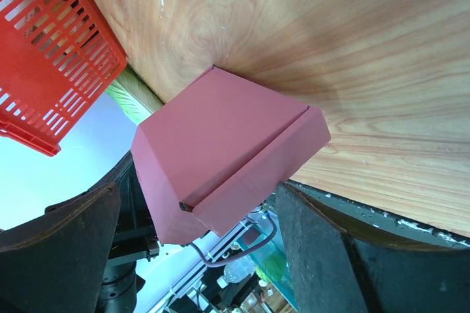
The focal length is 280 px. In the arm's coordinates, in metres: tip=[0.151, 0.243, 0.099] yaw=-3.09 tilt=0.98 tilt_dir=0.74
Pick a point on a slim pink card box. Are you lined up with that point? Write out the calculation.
Slim pink card box: at (224, 143)
Where the gripper would land if lowered straight down: (203, 173)
Error right in the image ~ -0.005 m, ignoring height (the point only appears right of the landing spot because of the viewpoint)
Error up in the image ~ -0.003 m
Image right, in the arm's axes = (cos(yaw), sin(yaw)) = (cos(-3.09), sin(-3.09)) = (-0.999, -0.052)
Image up, in the arm's axes = (-sin(yaw), cos(yaw)) = (0.052, -0.999)
Move = error right * image right + error up * image up = -0.005 * (-0.999, -0.052) + (-0.003) * (0.052, -0.999) = (0.005, 0.003) m
New position = tip + move = (0.151, 0.243) + (0.005, 0.003) = (0.156, 0.246) m
Length of the move = sqrt(0.005**2 + 0.003**2) = 0.006 m
Lined up (within 0.02 m)? 0.006 < 0.02, so yes
